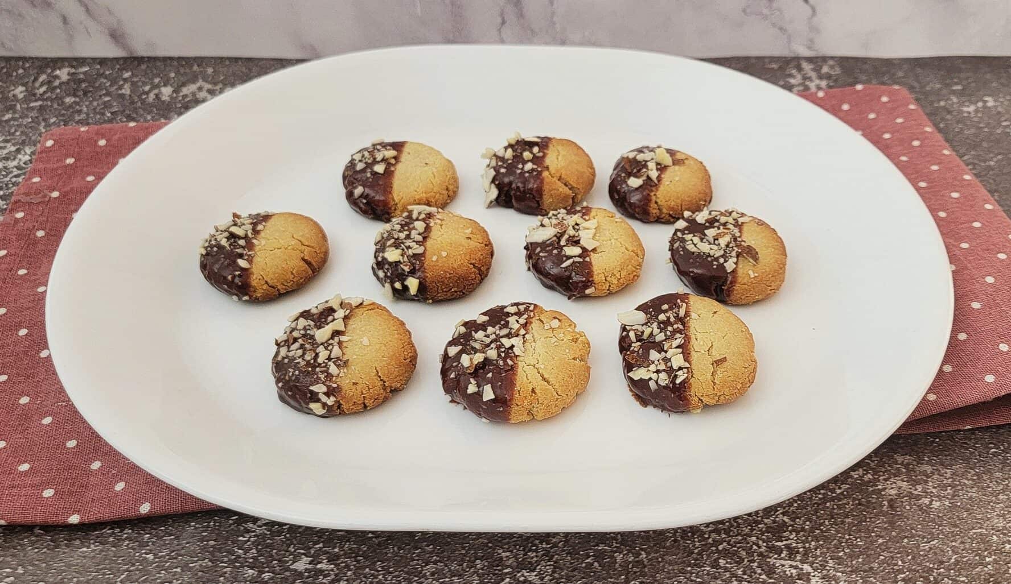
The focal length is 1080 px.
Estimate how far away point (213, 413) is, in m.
0.380
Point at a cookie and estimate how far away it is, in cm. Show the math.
Position in the image: (516, 363)
Opposite edges: (442, 371), (588, 356)
Size in pixels = sqrt((588 - 442)^2 + (371 - 356)^2) = 147 px
Actual size ≈ 5.1 cm
Depth = focal length * actual size / size in pixels = 1080 * 5.1 / 147 = 37.5 cm
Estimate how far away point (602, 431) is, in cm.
37.6
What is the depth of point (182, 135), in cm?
45.9
